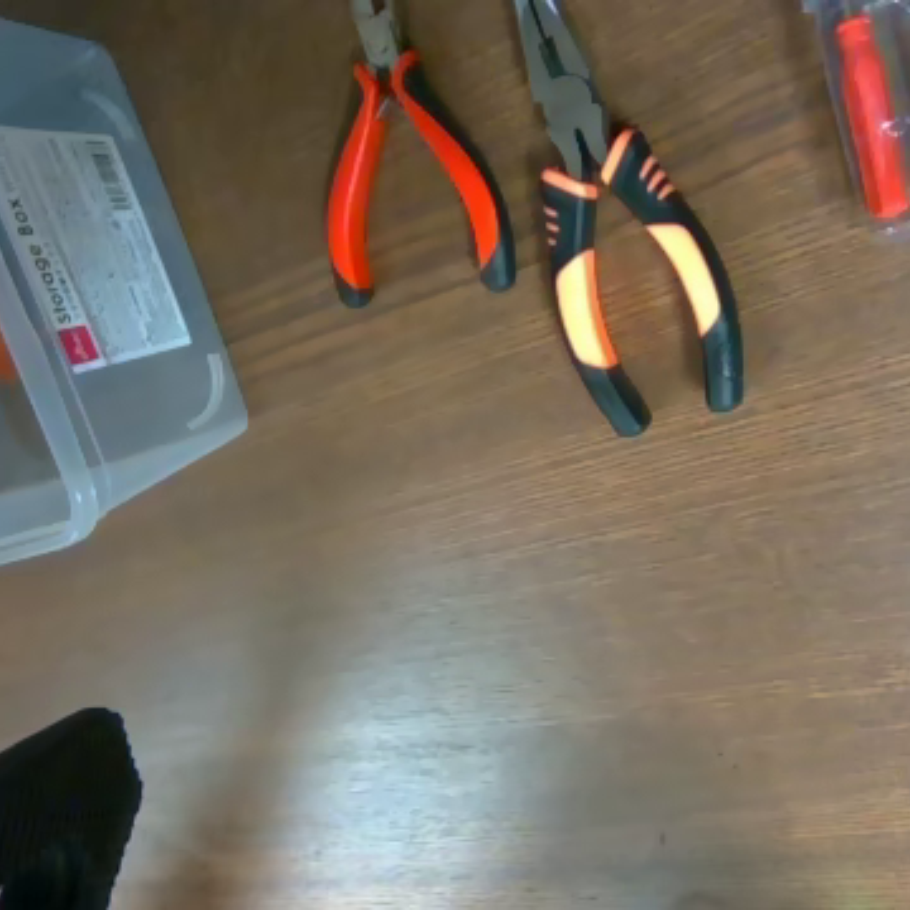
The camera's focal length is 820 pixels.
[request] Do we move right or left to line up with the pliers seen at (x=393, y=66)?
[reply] left
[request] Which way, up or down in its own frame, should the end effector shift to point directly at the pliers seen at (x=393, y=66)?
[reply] up
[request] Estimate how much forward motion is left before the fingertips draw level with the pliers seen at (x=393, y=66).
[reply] 22.7 centimetres
